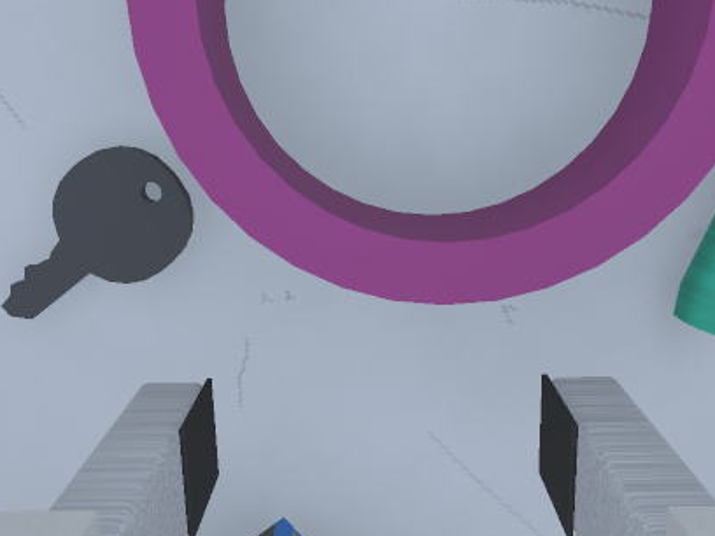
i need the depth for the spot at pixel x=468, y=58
Looking through the camera, the spot at pixel x=468, y=58 is about 13.2 cm away.
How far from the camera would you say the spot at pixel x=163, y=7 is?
In camera coordinates, the spot at pixel x=163, y=7 has a depth of 10.8 cm.
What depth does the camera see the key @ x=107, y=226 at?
Seen from the camera, the key @ x=107, y=226 lies at a depth of 13.8 cm.
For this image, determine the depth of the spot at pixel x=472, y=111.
The photo places the spot at pixel x=472, y=111 at a depth of 13.5 cm.
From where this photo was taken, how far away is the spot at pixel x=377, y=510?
The spot at pixel x=377, y=510 has a depth from the camera of 15.6 cm.
